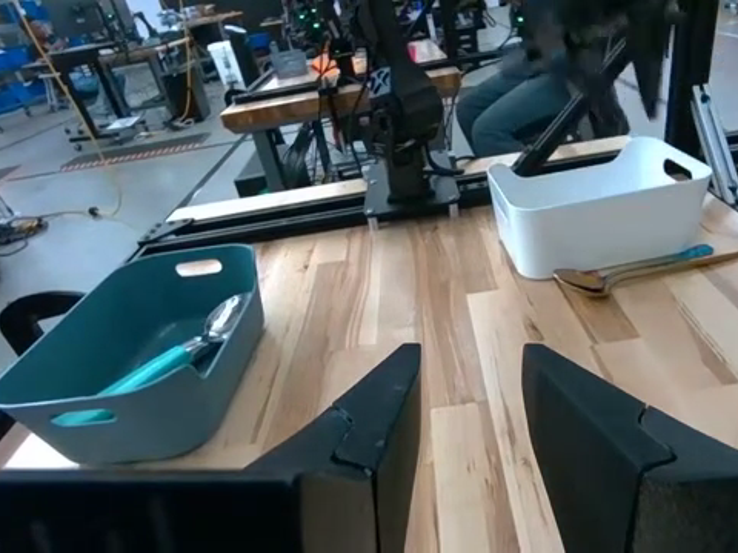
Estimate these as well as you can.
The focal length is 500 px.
To push the teal-handled spoon at (185,352) aside, should the gripper travel along the left or right part of the frame?
Answer:
left
Would the part of the white container at (597,200) survive a crop that discards the left half of the image?
Answer:
yes
Which side of the image, left or right, is farther from the white container at (597,200)?
Answer:
left
